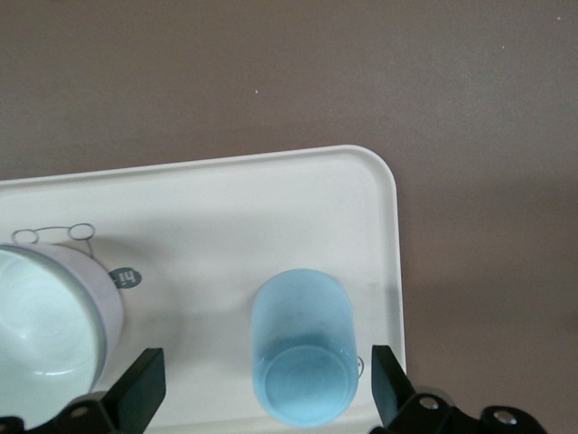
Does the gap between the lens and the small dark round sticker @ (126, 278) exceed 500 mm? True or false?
False.
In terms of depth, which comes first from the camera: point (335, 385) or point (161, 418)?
Point (335, 385).
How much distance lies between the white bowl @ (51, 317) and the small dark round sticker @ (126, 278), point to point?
About 55 mm.
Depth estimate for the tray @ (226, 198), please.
About 247 mm.
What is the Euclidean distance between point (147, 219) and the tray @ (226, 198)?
About 58 mm.
